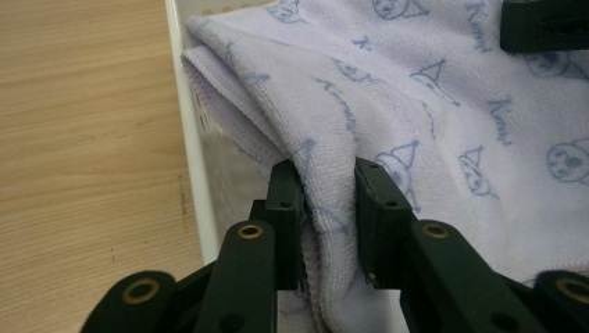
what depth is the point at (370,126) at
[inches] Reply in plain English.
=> As far as I can tell, the point at (370,126) is 4.1 inches from the camera.
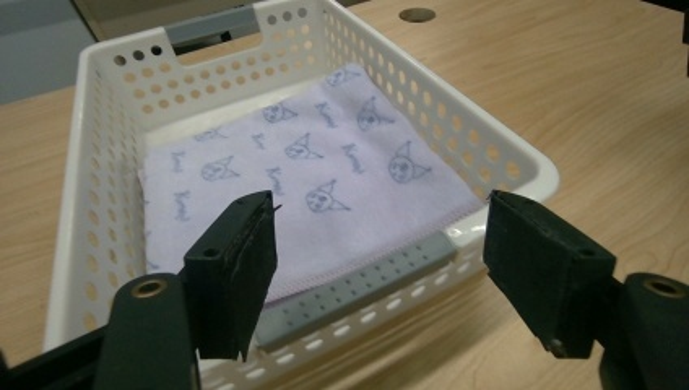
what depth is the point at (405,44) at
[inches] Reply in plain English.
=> As far as I can tell, the point at (405,44) is 16.4 inches from the camera.
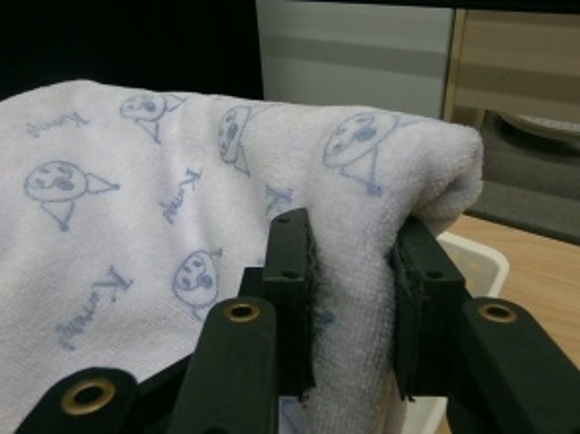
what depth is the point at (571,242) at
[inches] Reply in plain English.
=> As far as I can tell, the point at (571,242) is 48.4 inches from the camera.
